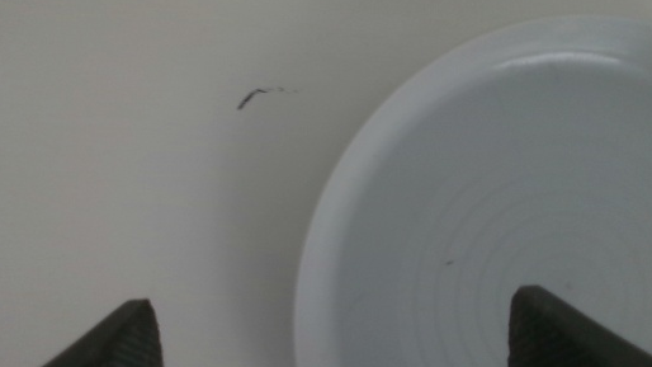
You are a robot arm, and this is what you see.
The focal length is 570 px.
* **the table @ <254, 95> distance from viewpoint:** 7.6 in.
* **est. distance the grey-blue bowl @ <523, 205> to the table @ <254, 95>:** 3.9 in.
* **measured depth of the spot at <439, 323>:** 7.6 in.
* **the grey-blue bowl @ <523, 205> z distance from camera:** 7.8 in.
